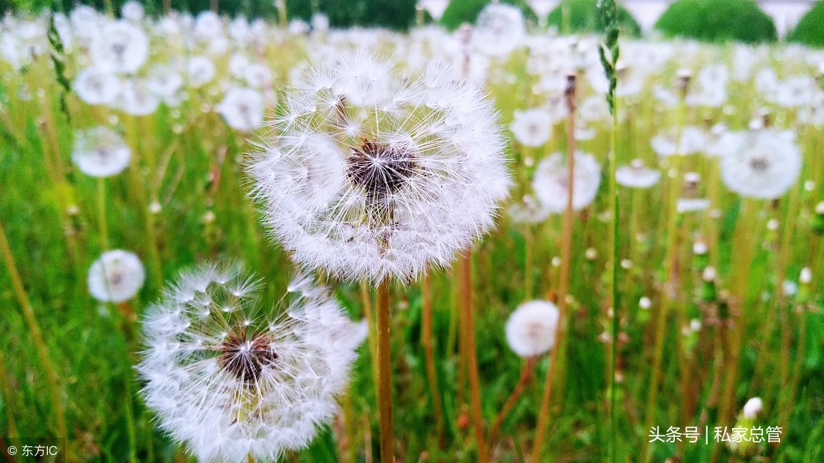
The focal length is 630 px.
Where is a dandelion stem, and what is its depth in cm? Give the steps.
Pixel: (430, 355)
Endpoints: (424, 276), (441, 447)
Apparent size = √((441 - 424)² + (447 - 276)²) = 172 px
True size ≈ 5.0 cm
Depth = focal length · true size / apparent size = 630 · 5.0 / 172 = 18.3 cm
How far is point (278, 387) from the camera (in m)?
0.130
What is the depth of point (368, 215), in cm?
12.1
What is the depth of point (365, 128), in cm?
13.0
